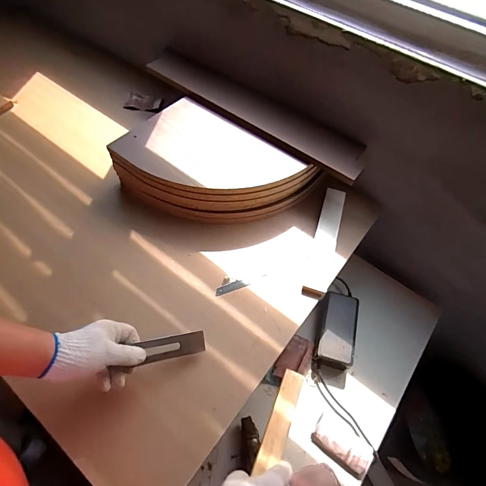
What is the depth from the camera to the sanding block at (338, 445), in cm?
67.4
